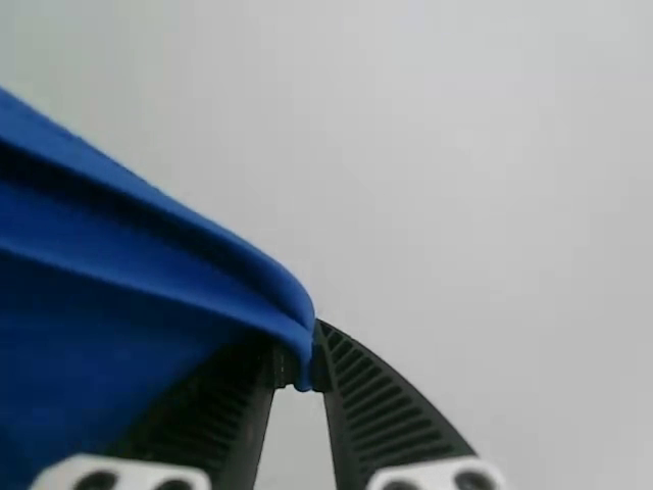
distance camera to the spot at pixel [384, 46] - 297 millimeters
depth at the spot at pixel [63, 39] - 305 millimeters
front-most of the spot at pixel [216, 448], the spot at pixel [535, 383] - the spot at pixel [216, 448]
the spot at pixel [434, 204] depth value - 316 millimeters
